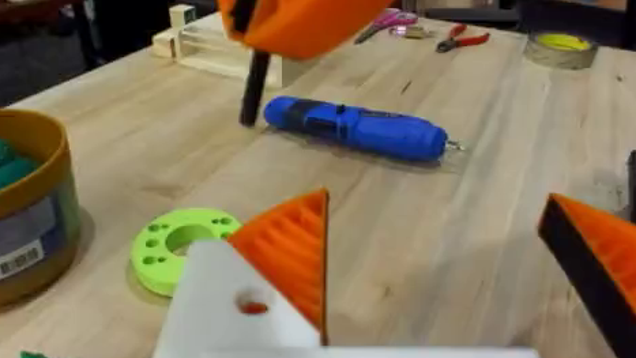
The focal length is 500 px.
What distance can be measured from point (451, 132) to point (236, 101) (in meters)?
0.274

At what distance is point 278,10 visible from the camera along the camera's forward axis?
0.107 m

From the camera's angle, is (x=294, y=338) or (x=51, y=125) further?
(x=51, y=125)

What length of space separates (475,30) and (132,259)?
0.754 m

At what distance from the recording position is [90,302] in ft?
1.189

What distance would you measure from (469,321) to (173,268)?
8.54 inches

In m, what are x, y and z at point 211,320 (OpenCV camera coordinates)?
(-0.027, 0.036, 0.126)

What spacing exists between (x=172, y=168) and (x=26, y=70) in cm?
270.4

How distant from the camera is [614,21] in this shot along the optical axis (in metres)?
2.005

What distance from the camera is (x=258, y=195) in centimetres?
47.5

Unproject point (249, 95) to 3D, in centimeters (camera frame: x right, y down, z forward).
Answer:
(-1.8, -2.2, 13.2)

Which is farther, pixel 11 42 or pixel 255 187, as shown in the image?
pixel 11 42

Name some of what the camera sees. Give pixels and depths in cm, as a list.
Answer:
- tape roll (561,49): 75.4 cm
- white holder (211,316): 12.7 cm
- thin black screw (252,93): 13.1 cm

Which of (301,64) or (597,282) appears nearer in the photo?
(597,282)

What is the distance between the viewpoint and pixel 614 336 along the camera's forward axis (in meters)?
0.156

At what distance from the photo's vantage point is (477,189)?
0.494 m

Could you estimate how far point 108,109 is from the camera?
61.7 centimetres

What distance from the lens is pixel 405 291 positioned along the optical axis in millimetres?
378
